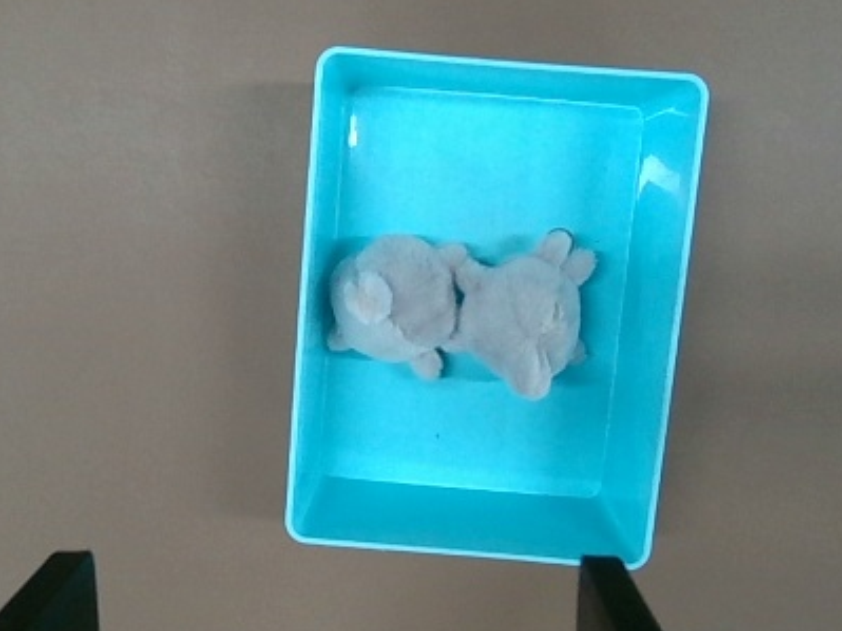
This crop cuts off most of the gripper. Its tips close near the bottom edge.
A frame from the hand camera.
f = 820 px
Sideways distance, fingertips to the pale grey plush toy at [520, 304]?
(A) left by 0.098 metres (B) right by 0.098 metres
B
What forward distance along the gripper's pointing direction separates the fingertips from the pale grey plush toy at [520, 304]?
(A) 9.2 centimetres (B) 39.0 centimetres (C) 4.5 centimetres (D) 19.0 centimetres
B
